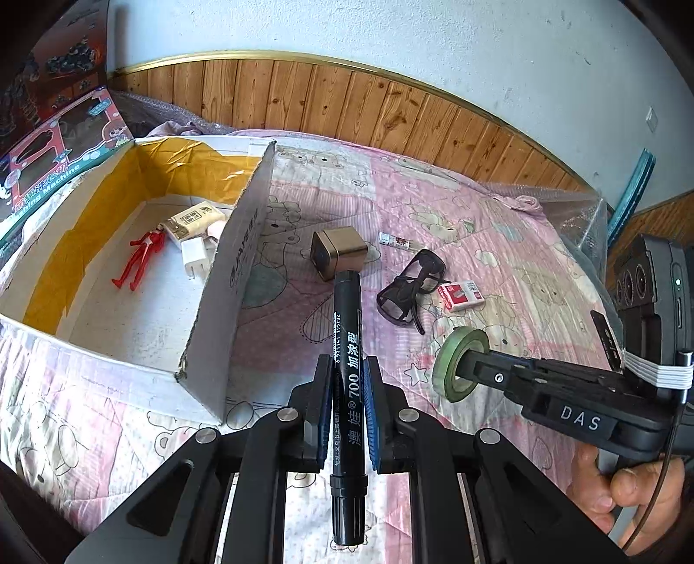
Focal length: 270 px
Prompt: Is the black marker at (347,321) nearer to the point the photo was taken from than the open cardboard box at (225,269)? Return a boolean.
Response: true

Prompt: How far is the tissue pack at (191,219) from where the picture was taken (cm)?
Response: 29.9 cm

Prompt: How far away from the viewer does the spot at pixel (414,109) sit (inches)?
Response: 20.7 in

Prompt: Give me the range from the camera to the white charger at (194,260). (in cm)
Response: 26.8 cm

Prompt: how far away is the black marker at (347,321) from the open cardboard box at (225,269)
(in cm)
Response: 10.5 cm

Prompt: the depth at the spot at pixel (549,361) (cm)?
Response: 15.1 cm

